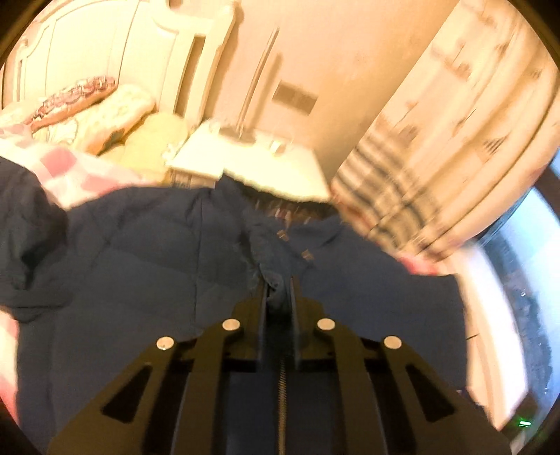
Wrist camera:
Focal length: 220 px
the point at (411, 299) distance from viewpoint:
0.243 m
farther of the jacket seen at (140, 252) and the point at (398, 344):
the jacket seen at (140, 252)
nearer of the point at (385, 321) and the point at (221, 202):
the point at (385, 321)
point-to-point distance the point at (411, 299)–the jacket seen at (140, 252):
0.327 m
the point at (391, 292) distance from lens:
0.245 m
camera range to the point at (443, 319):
0.226 m
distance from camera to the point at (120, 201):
0.200 m
